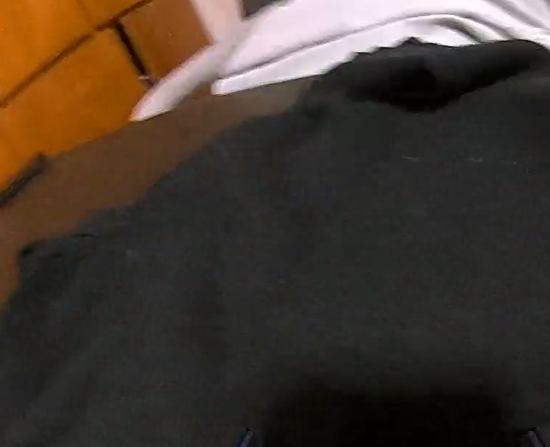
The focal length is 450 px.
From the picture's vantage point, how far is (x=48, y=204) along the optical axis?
0.568 metres

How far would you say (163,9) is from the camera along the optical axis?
4.322 ft

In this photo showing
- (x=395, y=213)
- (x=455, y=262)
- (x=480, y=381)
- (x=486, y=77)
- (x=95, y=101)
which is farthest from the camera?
(x=95, y=101)

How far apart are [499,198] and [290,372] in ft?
0.361

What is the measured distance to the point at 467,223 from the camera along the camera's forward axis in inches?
6.65

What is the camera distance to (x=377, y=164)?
22.3 cm

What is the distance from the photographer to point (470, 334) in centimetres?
13.1

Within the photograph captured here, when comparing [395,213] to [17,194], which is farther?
[17,194]

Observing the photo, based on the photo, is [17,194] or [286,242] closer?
[286,242]

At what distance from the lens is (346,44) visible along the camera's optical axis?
638mm

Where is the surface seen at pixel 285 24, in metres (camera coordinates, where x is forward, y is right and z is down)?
(0.782, 0.001, -0.368)

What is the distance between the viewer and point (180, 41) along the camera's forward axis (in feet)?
4.517

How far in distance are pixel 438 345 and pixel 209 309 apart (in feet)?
0.333

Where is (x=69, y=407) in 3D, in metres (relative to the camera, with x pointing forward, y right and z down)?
(0.189, -0.103, 0.080)

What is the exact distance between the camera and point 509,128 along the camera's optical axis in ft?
0.653

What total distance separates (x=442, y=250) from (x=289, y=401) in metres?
0.080

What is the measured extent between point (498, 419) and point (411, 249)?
3.11 inches

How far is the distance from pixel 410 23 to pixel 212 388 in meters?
0.595

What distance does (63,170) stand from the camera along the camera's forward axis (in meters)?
0.669

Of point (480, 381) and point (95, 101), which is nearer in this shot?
point (480, 381)

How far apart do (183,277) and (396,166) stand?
0.117 metres

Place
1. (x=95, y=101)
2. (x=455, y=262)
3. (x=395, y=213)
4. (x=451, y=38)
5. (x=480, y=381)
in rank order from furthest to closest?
(x=95, y=101)
(x=451, y=38)
(x=395, y=213)
(x=455, y=262)
(x=480, y=381)

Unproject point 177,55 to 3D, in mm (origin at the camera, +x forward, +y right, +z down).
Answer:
(1371, -335, -544)
